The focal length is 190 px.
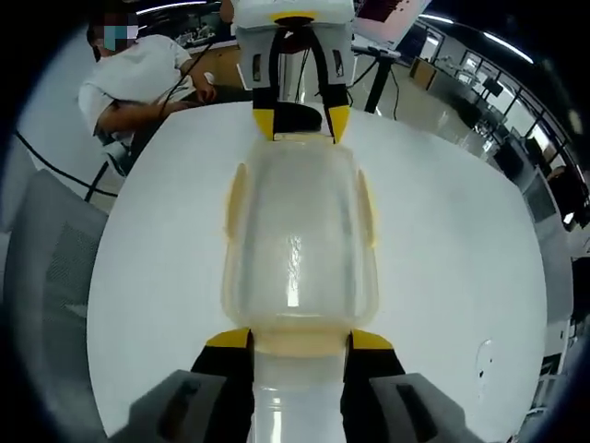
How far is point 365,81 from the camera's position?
1.967 metres

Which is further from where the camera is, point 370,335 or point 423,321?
point 423,321

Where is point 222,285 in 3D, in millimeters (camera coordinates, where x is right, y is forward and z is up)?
(-71, 175, -48)

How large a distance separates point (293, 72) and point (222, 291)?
2.069 metres

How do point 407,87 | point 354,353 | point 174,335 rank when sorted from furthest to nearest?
1. point 407,87
2. point 174,335
3. point 354,353

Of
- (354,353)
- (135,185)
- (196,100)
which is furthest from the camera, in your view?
(196,100)

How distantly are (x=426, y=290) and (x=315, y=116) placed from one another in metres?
0.297

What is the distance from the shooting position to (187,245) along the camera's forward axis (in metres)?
0.191

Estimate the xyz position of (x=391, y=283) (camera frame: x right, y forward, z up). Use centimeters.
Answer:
(10.4, 19.0, -5.2)

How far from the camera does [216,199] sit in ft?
0.709

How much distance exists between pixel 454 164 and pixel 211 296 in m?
0.494

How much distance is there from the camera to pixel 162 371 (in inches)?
5.15

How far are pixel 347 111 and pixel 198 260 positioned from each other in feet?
0.695

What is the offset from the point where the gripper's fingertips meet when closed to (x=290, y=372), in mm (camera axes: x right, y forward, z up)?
(-16, 21, -71)

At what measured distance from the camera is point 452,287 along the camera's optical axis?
0.625 ft

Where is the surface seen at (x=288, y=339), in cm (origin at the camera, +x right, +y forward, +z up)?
(-0.5, 11.2, -6.6)

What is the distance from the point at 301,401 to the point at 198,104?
0.831 m

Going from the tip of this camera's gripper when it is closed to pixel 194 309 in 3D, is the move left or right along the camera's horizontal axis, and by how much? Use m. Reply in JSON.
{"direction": "left", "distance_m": 0.112}

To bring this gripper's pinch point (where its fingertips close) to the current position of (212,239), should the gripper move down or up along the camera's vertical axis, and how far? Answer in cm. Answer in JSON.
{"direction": "up", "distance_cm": 5.2}

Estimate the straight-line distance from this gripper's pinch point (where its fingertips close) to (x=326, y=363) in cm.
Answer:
7.2

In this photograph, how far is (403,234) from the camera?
0.215 meters

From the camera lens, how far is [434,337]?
164mm

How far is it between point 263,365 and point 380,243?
0.178 metres

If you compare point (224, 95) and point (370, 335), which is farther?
point (224, 95)

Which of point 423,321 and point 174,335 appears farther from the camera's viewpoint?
point 423,321

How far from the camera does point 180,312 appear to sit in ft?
0.530

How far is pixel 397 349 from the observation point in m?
0.160
